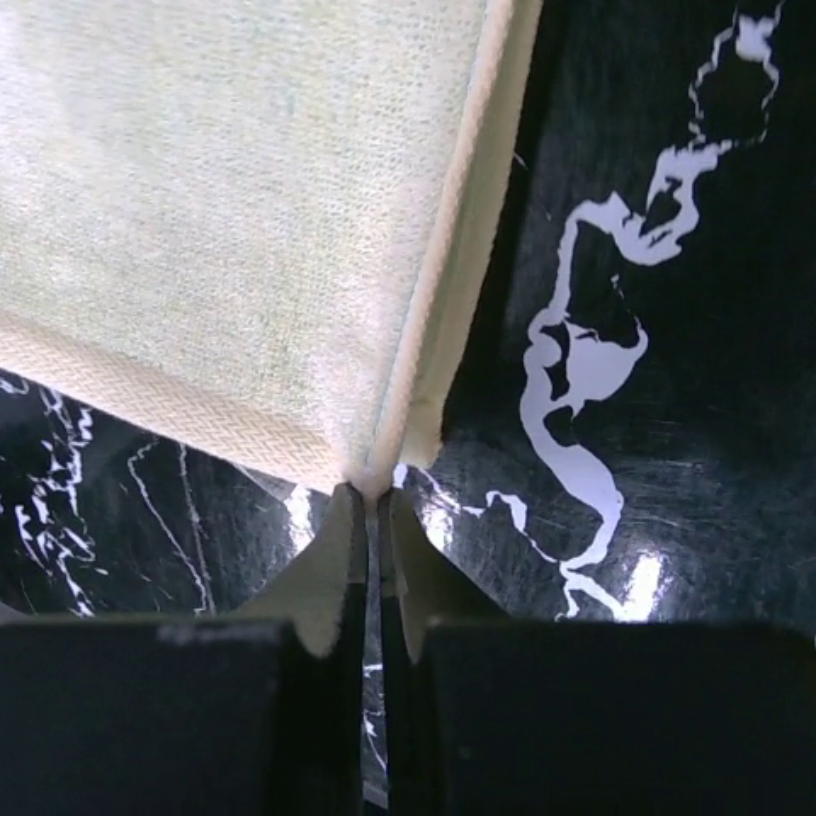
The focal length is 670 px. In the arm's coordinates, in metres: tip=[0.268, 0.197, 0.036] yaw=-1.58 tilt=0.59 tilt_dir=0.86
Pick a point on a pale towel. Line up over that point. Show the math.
Pale towel: pixel (208, 216)
Where the gripper would land: (404, 468)
Error right in the picture ≈ -0.046 m
Error up in the picture ≈ 0.057 m
Picture right, in the arm's axes = (cos(yaw), sin(yaw)) = (cos(-1.58), sin(-1.58)) = (-0.009, -1.000)
Picture up, in the arm's axes = (-sin(yaw), cos(yaw)) = (1.000, -0.009)
Move = error right × picture right + error up × picture up = -0.046 × (-0.009, -1.000) + 0.057 × (1.000, -0.009) = (0.057, 0.045) m
New position = tip + move = (0.268, 0.197) + (0.057, 0.045) = (0.325, 0.242) m
Length of the move = √(0.057² + 0.045²) = 0.073 m
Lined up before moving (within 0.02 m)? 0.073 ≥ 0.02, so no
